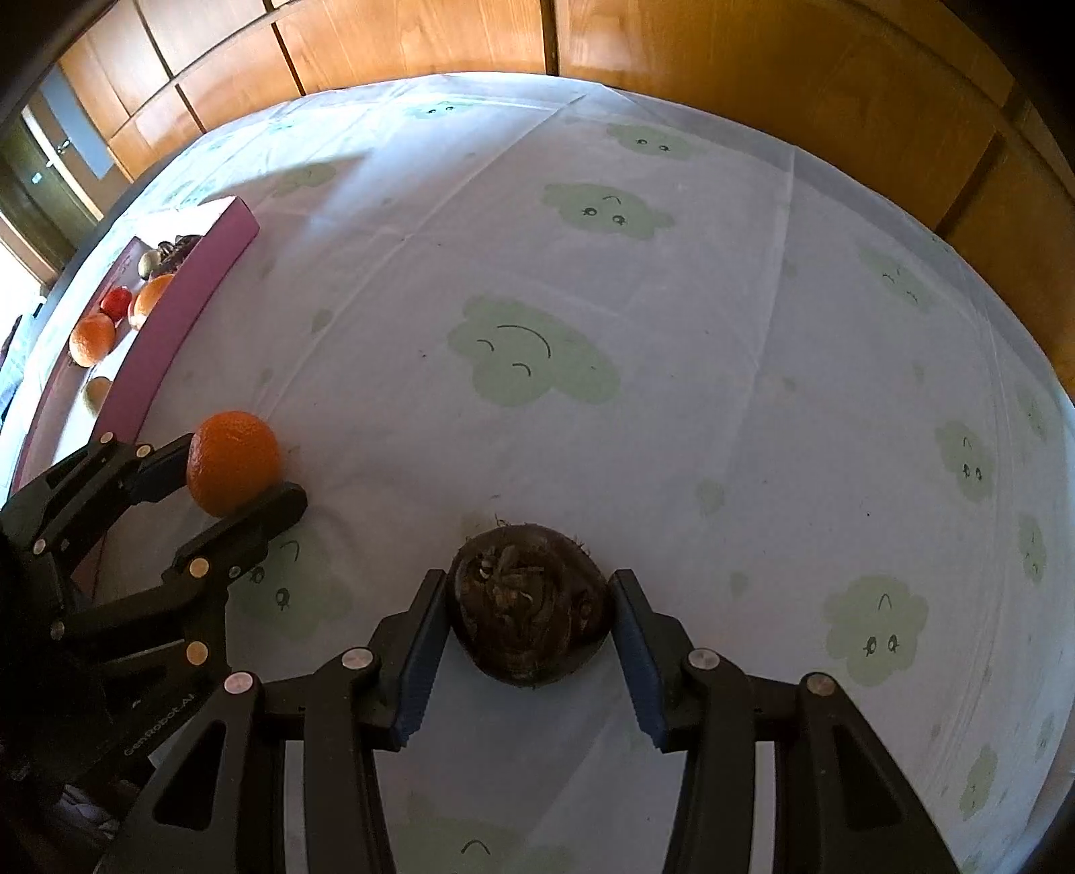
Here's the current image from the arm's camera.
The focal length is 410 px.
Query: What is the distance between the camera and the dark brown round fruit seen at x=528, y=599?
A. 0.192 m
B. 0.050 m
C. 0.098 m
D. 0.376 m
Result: C
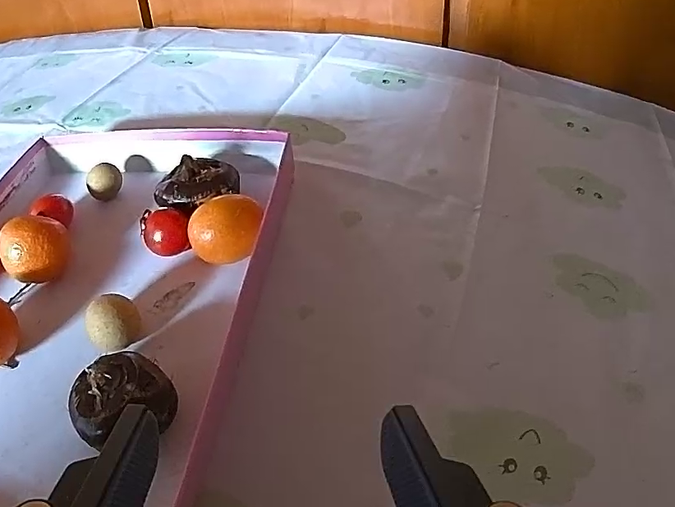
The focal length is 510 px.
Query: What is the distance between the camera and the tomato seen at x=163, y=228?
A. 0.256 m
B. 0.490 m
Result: A
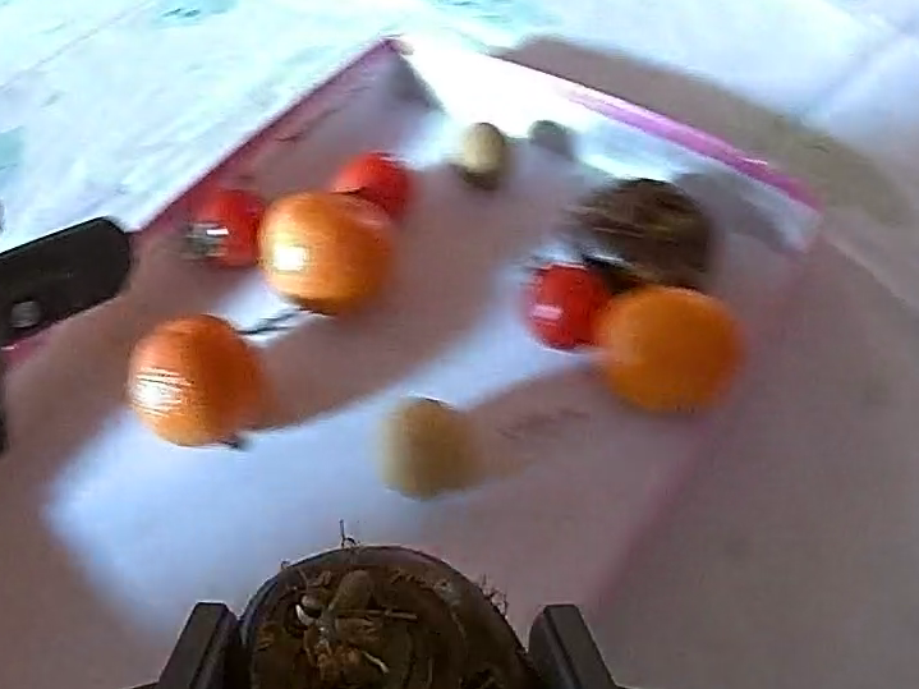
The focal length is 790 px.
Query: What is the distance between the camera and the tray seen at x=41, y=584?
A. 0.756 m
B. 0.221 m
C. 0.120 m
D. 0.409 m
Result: B
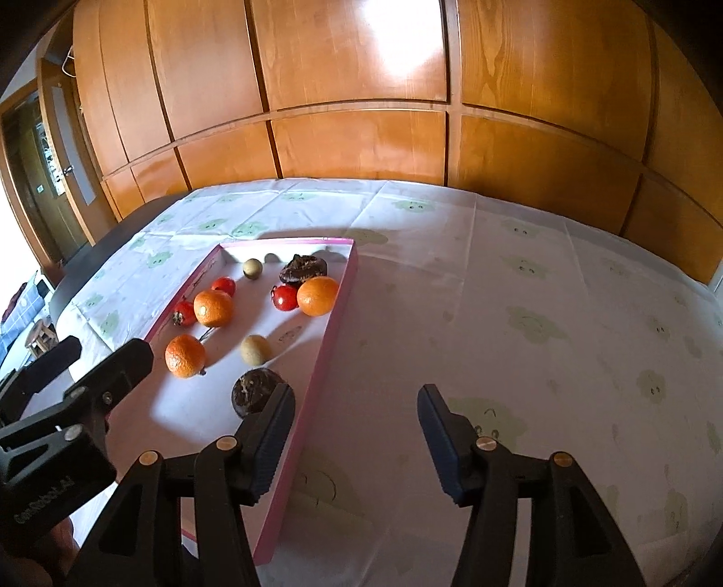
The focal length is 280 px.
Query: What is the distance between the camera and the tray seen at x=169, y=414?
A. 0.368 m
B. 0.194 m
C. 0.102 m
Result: B
